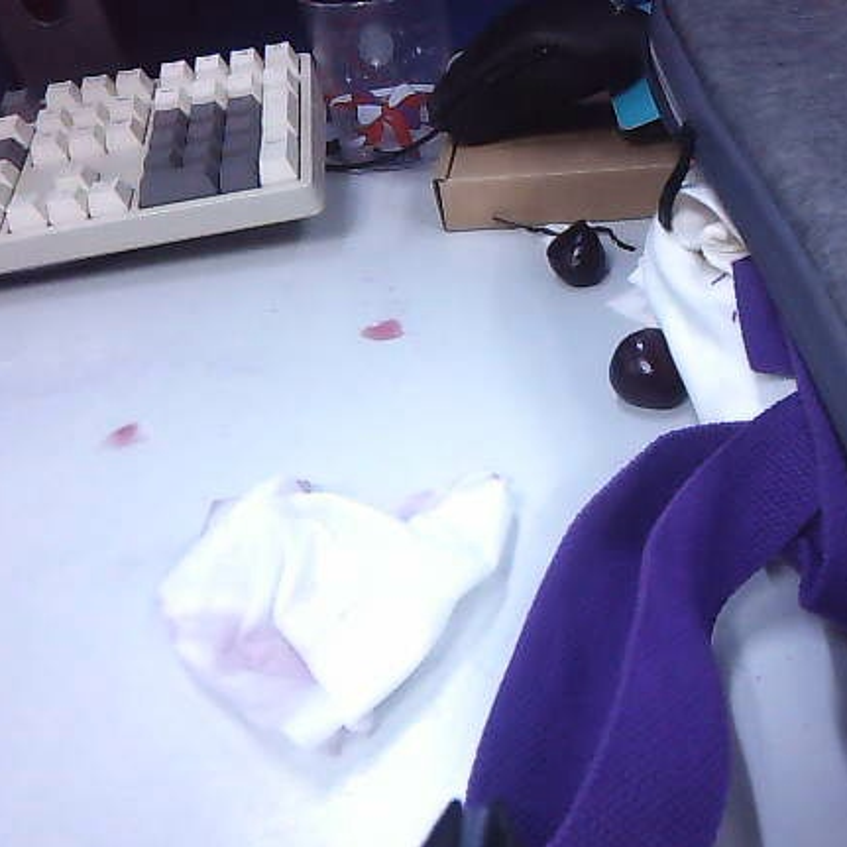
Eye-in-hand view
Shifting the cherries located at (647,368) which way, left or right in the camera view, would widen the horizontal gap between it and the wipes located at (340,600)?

right

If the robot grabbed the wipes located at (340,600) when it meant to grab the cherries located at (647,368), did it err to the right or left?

left

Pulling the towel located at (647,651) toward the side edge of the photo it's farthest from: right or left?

left

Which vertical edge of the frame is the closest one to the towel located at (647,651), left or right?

right

